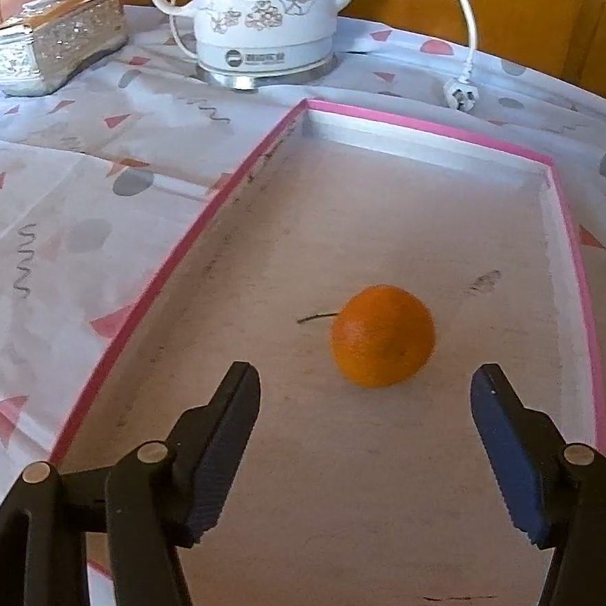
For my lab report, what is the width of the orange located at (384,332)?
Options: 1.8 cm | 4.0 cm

4.0 cm

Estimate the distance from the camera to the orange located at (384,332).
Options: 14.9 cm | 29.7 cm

14.9 cm

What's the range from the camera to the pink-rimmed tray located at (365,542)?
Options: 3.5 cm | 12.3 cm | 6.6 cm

12.3 cm

